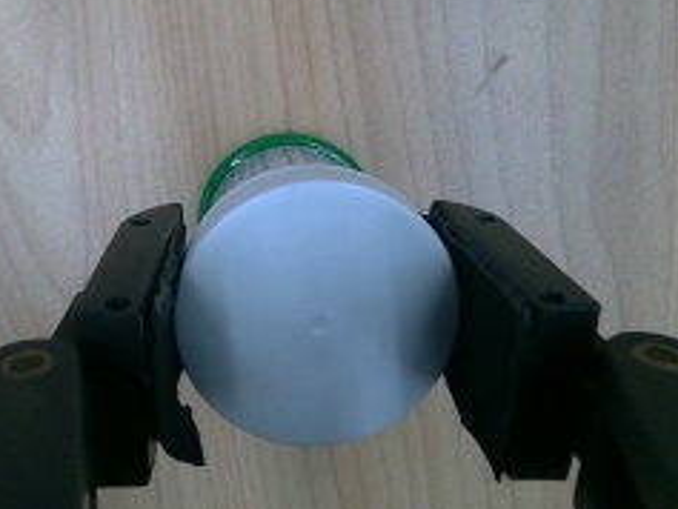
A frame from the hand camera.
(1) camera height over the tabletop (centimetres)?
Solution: The camera is at 13.6 centimetres.
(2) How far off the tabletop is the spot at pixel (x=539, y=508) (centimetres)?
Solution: It's 0.0 centimetres up.
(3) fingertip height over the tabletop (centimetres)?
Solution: The drop is 2.9 centimetres.
